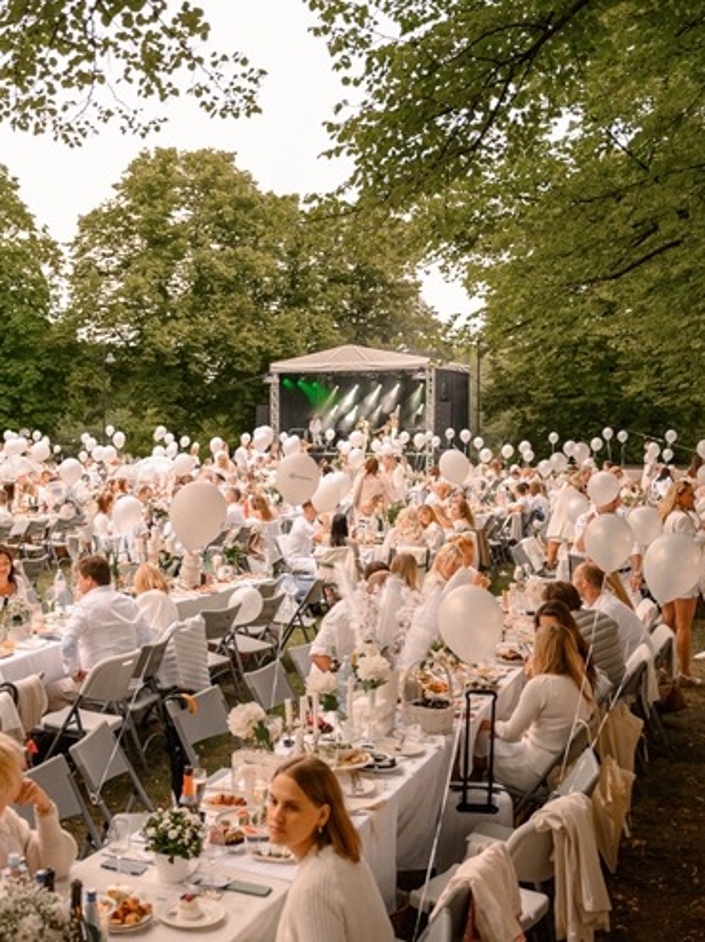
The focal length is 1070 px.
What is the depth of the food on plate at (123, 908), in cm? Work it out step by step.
Edges: (102, 905), (151, 905)
Real size ≈ 17.8 cm
Size in pixels = 151 − 102 = 49 px
Depth = focal length × real size / size in pixels = 1070 × 17.8 / 49 = 388.7 cm
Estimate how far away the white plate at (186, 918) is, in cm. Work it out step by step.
Edges: (156, 918), (226, 910)
Real size ≈ 26.3 cm
Size in pixels = √((226 − 156)² + (918 − 910)²) = 70 px
Depth = focal length × real size / size in pixels = 1070 × 26.3 / 70 = 402.0 cm
